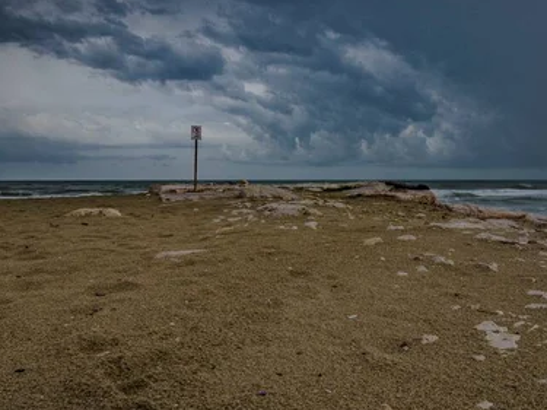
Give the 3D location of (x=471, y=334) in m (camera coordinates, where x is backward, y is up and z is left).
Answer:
(-3.24, -0.96, -1.47)

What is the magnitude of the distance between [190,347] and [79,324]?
1.06 metres

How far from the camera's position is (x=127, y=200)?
1729cm

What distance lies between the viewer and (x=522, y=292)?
170 inches

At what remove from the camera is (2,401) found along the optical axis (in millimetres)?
2584

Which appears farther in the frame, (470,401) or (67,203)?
(67,203)

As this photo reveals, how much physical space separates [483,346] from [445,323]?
18.6 inches

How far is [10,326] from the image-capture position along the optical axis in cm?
372

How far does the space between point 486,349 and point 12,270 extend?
201 inches

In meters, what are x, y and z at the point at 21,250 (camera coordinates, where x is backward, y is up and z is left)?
(-6.88, -0.63, 3.54)

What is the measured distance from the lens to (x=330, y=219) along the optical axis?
9.61 metres

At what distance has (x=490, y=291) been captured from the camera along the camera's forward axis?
438 cm

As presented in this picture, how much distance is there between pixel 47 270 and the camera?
5501 mm

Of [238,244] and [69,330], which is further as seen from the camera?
[238,244]

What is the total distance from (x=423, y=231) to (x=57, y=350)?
6266 millimetres

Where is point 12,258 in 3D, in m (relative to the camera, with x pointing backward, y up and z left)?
(-6.29, -0.69, 3.33)

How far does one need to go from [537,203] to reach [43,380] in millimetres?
23677

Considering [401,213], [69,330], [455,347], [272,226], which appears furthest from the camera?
[401,213]

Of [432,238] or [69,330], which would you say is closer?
[69,330]

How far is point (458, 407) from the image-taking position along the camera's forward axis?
89.7 inches

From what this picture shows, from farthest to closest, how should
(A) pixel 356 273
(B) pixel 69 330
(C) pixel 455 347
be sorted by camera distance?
(A) pixel 356 273 → (B) pixel 69 330 → (C) pixel 455 347

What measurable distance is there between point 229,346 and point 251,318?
1.80ft

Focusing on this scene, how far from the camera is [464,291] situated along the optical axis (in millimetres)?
4388
